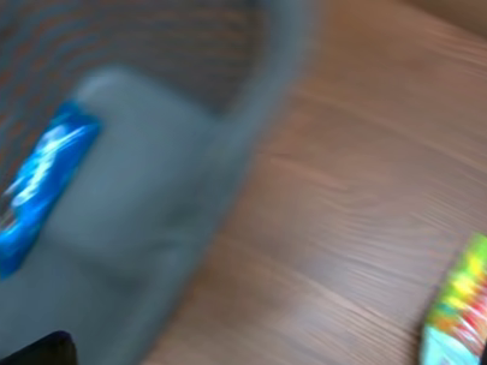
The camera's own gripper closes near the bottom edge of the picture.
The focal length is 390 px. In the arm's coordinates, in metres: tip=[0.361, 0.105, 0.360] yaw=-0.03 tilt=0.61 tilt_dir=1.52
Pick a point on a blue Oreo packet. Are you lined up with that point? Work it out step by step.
Blue Oreo packet: pixel (4, 241)
Going straight down, the gripper lands at: (265, 293)
Error right in the image ~ -0.275 m
Error up in the image ~ 0.052 m
Image right, in the arm's axes = (cos(yaw), sin(yaw)) = (cos(-0.03), sin(-0.03)) = (1.000, -0.030)
Image up, in the arm's axes = (-sin(yaw), cos(yaw)) = (0.030, 1.000)
Move = error right * image right + error up * image up = -0.275 * (1.000, -0.030) + 0.052 * (0.030, 1.000) = (-0.273, 0.060) m
Target = tip + move = (0.361, 0.105) + (-0.273, 0.060) = (0.088, 0.165) m
Distance to move = sqrt((-0.273)**2 + 0.060**2) = 0.280 m
Lined up (within 0.02 m)? 0.280 >= 0.02, so no
